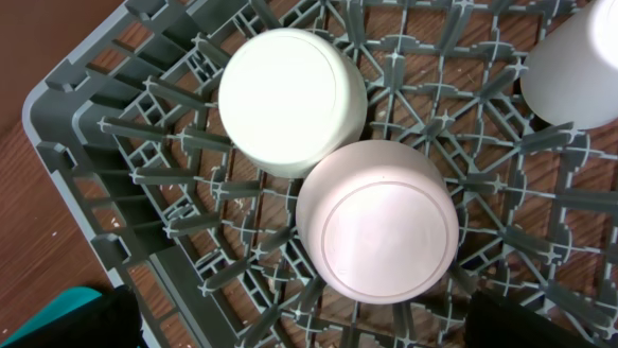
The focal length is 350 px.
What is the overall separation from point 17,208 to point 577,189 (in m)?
0.590

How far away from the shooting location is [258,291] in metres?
0.329

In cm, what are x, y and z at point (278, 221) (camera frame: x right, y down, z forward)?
(-3.1, 4.7, 34.0)

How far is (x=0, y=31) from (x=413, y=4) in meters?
0.406

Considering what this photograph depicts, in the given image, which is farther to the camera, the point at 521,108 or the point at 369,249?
the point at 521,108

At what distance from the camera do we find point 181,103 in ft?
1.021

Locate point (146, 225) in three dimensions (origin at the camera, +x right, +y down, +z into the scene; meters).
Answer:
(-0.155, 0.049, 0.323)

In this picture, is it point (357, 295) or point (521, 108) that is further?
point (521, 108)

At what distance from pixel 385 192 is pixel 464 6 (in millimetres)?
132

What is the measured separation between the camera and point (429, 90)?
299 millimetres

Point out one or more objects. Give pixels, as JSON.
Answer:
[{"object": "dish rack", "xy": [92, 127]}]

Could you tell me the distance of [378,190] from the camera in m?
0.214

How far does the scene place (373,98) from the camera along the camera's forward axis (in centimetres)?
30.8

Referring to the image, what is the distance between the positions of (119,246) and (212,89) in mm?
171

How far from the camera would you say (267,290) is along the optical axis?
1.083 ft

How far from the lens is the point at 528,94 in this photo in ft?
0.878

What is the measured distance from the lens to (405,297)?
0.740 feet

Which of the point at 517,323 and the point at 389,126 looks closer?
the point at 517,323
